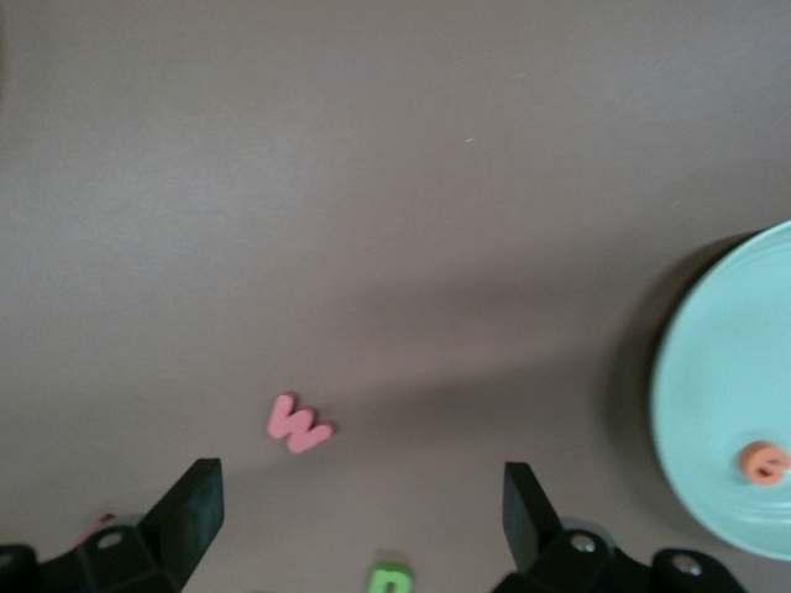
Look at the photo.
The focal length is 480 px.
Query: Is the pale mint-green round plate at pixel (721, 389) located at the right of the gripper, in this picture?
Result: Yes
Query: Is the pale mint-green round plate at pixel (721, 389) beyond where the jaws end up after a 8 inches advance along their pointing direction?
Result: No
